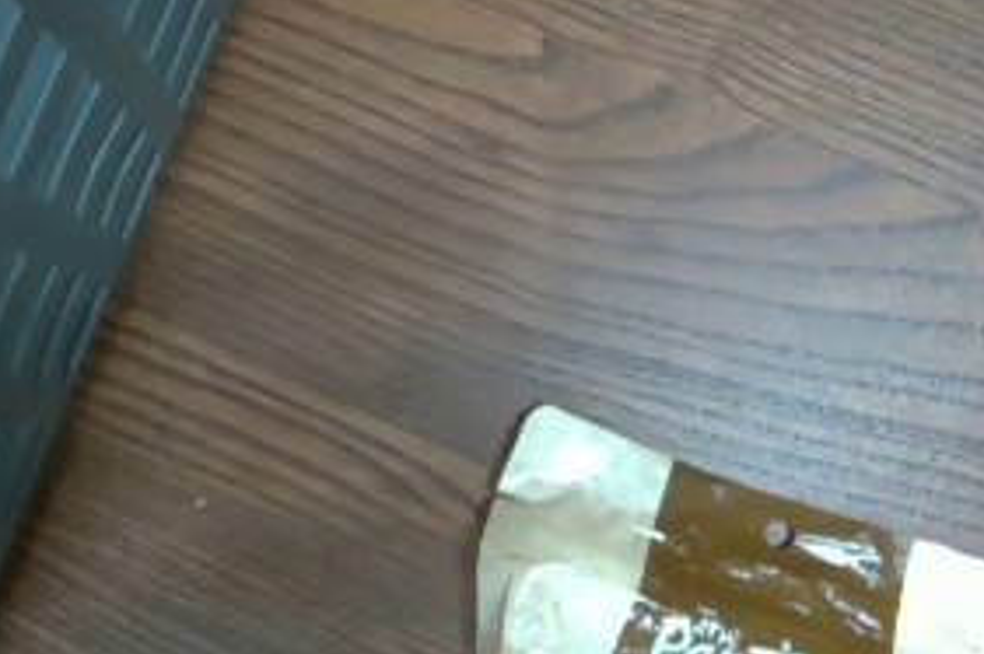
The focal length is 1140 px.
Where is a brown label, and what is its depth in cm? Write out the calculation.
Pixel: (761, 627)
Endpoints: (646, 574), (889, 651)
Apparent size = √((889 − 646)² + (651 − 574)²) = 255 px
Actual size ≈ 6.8 cm
Distance = focal length × actual size ÷ apparent size = 1140 × 6.8 ÷ 255 = 30.4 cm
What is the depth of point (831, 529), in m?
0.317
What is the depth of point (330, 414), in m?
0.328
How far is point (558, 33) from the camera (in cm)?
33.3
